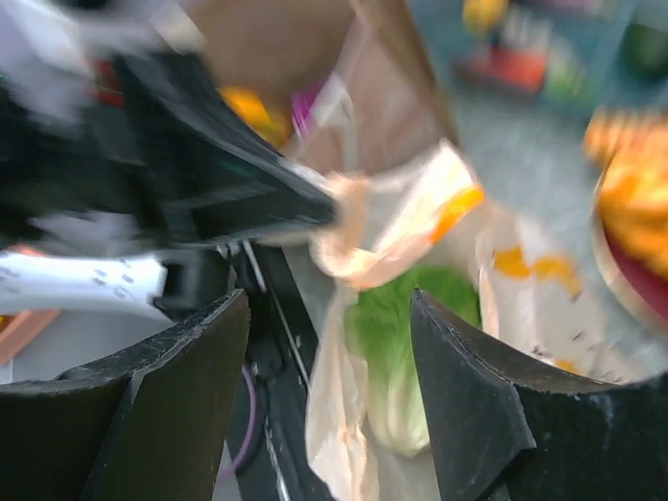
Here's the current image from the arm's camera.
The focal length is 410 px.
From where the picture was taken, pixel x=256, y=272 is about 24 inches away.
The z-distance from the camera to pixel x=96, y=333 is 27 inches.
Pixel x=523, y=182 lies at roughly 19 inches from the camera.
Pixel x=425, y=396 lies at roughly 5 inches from the camera.
